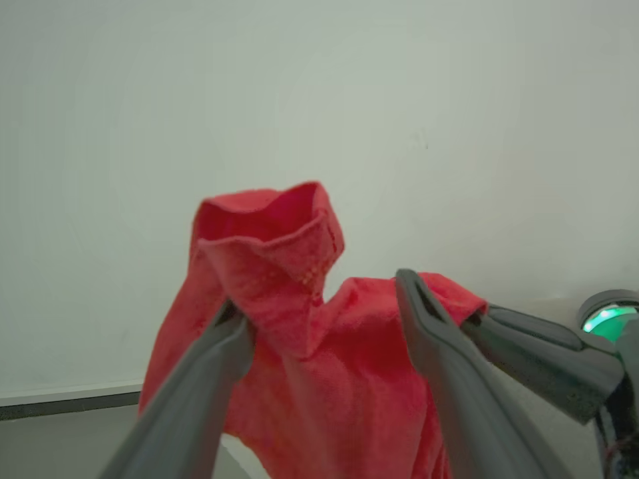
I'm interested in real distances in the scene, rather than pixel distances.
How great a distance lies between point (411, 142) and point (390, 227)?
0.185 m

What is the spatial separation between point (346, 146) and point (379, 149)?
0.235ft

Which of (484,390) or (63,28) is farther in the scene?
(63,28)

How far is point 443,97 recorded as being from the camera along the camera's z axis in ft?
2.131

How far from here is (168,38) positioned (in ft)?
1.617

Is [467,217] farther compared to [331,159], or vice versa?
[467,217]

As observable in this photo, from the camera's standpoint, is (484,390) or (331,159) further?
(331,159)

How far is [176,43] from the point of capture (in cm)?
49.9

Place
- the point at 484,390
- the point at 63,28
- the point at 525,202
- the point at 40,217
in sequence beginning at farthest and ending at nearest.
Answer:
the point at 525,202, the point at 40,217, the point at 63,28, the point at 484,390

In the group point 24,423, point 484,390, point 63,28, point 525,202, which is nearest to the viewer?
point 484,390

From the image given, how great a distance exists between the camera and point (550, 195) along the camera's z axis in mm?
829

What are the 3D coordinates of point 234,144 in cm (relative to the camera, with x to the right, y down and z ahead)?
(-14.8, -16.6, 57.6)

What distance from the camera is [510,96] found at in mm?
687

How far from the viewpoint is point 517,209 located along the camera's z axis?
32.15 inches

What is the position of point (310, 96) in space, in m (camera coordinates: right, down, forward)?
(-0.016, -0.253, 0.581)

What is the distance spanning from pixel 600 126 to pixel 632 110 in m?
0.107

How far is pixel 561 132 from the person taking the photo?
758 millimetres

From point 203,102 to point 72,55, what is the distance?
0.187 meters

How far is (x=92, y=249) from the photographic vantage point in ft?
1.877

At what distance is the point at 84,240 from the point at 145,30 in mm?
358

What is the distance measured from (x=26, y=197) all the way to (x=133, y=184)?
6.46 inches

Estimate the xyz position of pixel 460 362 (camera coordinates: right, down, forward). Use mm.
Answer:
(31, 27, 69)

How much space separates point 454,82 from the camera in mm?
644
